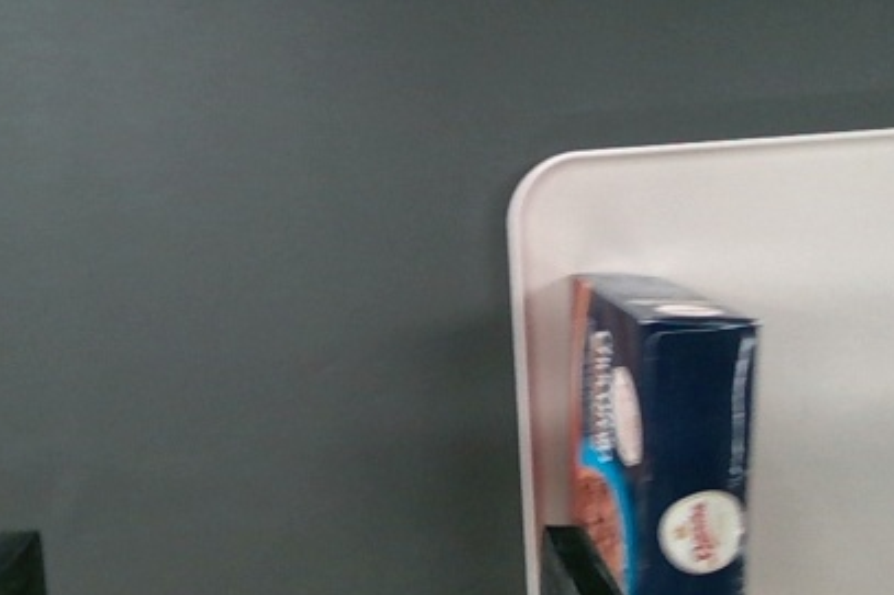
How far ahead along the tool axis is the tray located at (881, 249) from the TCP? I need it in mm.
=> about 273 mm
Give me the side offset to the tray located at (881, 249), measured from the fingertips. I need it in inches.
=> 11.3 in right
